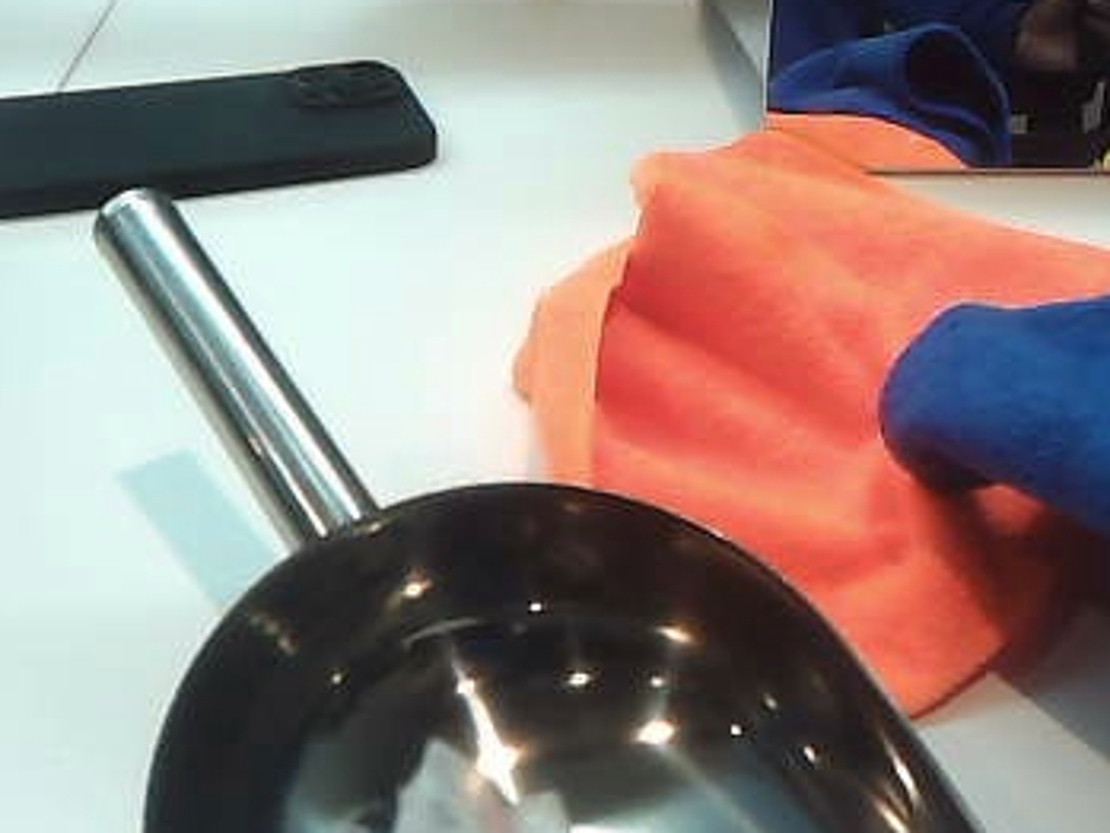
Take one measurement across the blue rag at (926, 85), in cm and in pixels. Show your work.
True span ≈ 7.1 cm
Endpoints: (813, 54), (1006, 108)
Span in the image = √((1006 - 813)² + (108 - 54)²) = 200 px
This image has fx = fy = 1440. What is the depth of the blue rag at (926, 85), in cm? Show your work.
Depth = focal length · true span / span in the image = 1440 · 7.1 / 200 = 51.1 cm
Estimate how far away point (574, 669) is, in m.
0.25
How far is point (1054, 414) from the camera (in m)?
0.28
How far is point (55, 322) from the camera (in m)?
0.42
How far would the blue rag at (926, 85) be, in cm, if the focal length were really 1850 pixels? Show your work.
Depth = focal length · true span / span in the image = 1850 · 7.1 / 200 = 65.7 cm
